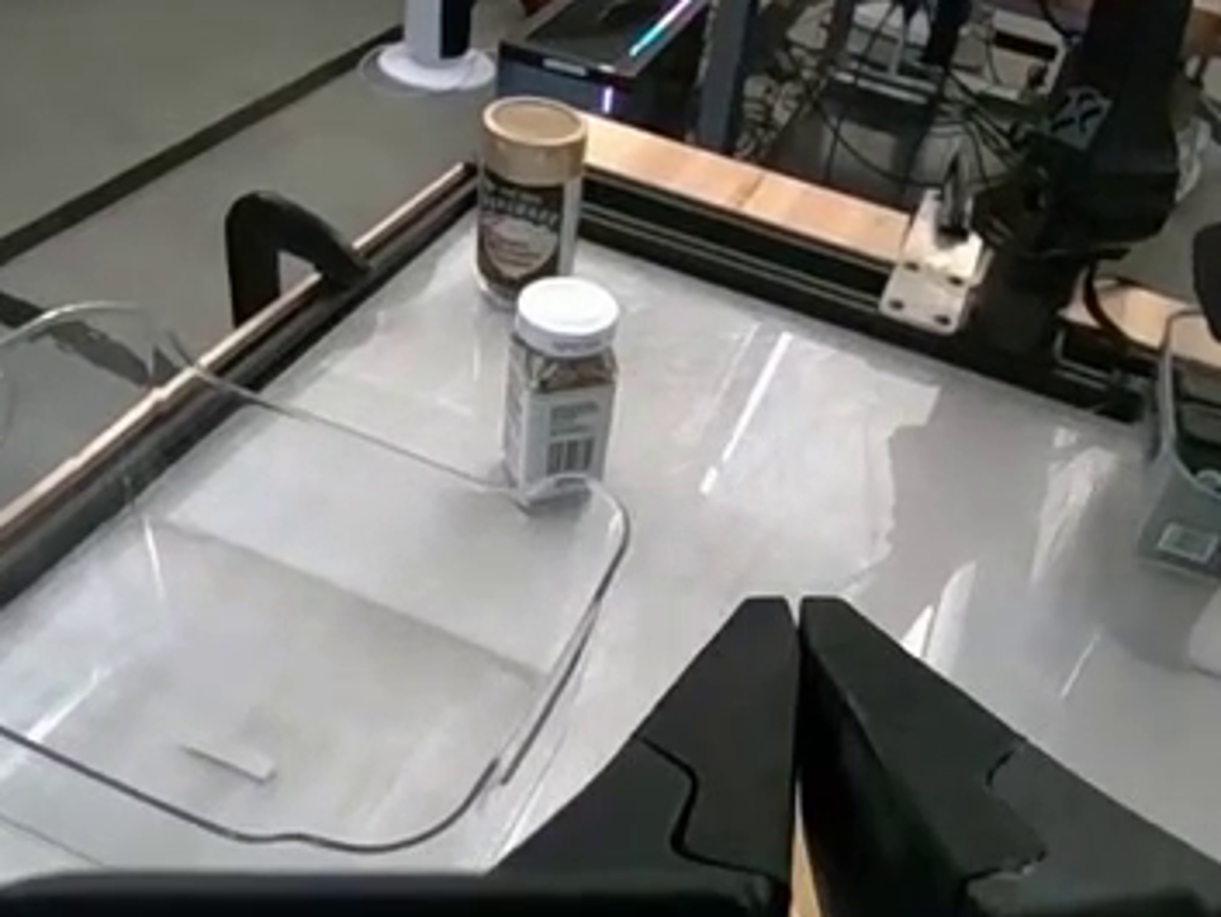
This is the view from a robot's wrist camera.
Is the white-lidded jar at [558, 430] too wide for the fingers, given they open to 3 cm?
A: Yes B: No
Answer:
A: Yes
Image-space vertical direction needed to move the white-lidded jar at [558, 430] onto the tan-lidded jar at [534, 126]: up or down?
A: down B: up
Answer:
B: up
